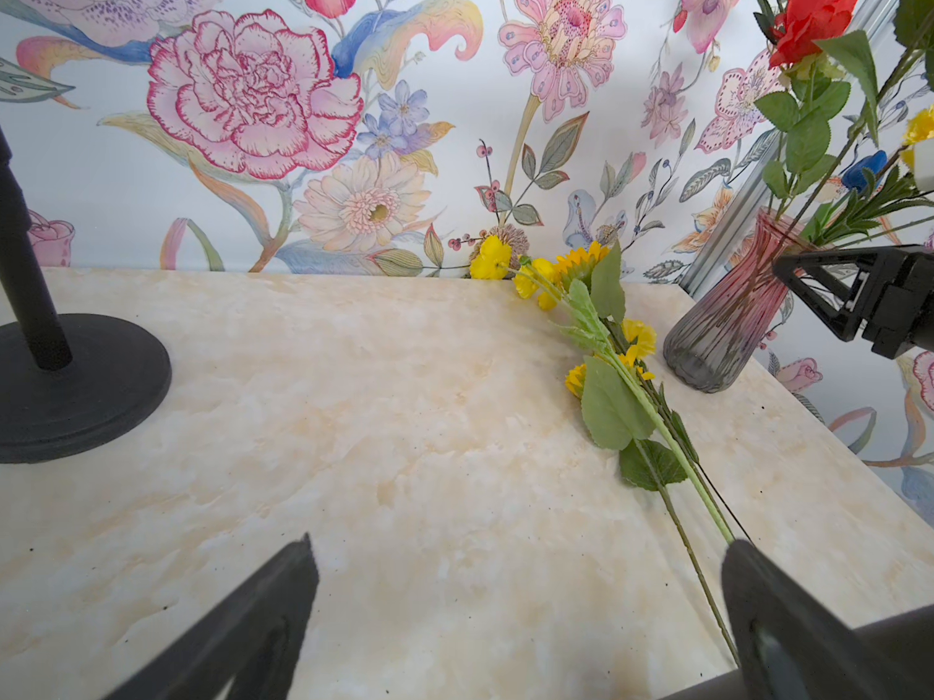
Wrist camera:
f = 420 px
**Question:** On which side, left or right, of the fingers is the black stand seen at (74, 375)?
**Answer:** Left

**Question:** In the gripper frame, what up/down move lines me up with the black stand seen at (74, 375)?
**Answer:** Down 58 mm

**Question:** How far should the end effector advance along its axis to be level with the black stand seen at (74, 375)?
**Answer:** 167 mm

